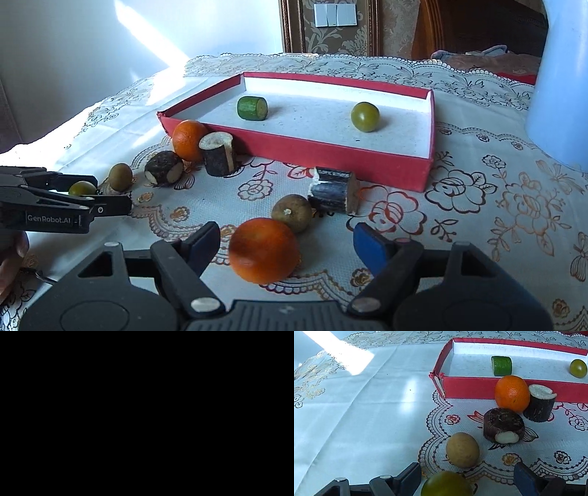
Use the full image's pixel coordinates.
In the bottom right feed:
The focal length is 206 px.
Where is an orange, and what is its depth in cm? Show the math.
Position in the image: (511, 394)
Edge pixels: (495, 387), (529, 398)
Span in the image = sqrt((529 - 495)^2 + (398 - 387)^2) = 36 px
Real span ≈ 3.9 cm
Distance = focal length * real span / span in the image = 206 * 3.9 / 36 = 22.3 cm
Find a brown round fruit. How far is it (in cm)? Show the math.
Position in the image: (462, 449)
Edge pixels: (459, 432), (465, 469)
Span in the image = sqrt((465 - 459)^2 + (469 - 432)^2) = 37 px
Real span ≈ 3.1 cm
Distance = focal length * real span / span in the image = 206 * 3.1 / 37 = 17.3 cm
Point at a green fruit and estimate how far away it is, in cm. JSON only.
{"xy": [446, 493], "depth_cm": 11.8}
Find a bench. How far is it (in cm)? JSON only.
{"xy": [333, 404], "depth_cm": 24.7}
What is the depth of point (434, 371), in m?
0.251
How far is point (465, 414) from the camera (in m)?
0.236
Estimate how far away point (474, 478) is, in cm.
16.4
